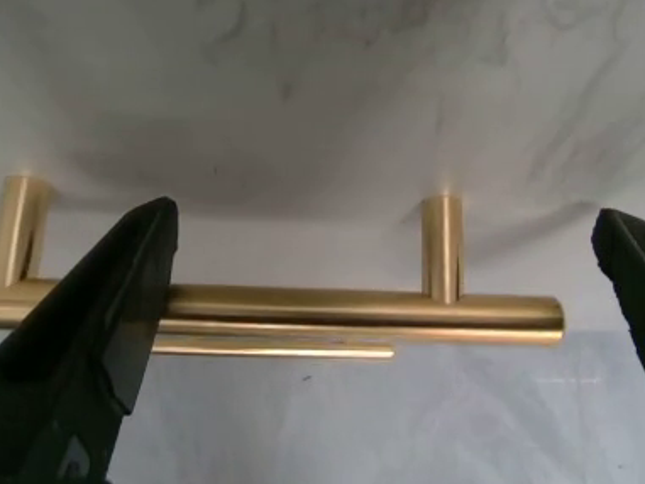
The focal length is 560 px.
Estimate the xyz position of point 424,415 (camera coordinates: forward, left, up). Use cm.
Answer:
(49.0, -9.1, -15.5)

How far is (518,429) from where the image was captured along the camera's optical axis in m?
0.491

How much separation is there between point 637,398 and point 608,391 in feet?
0.093

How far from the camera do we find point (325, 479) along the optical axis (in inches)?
18.82

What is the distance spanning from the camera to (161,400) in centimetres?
48.1

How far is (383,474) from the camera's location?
1.574 ft

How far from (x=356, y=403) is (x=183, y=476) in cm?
15.8

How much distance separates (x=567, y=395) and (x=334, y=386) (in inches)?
8.52

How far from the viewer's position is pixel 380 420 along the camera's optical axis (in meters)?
0.488

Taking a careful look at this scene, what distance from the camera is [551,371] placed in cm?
50.3

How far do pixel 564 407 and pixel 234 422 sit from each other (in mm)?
298

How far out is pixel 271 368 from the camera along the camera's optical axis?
0.494 meters

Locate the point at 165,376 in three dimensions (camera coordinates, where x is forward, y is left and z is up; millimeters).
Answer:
(486, 136, -116)

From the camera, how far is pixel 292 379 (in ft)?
1.613

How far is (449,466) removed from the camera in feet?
1.583

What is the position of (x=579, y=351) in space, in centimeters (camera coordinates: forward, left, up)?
(50.7, -24.2, -10.3)
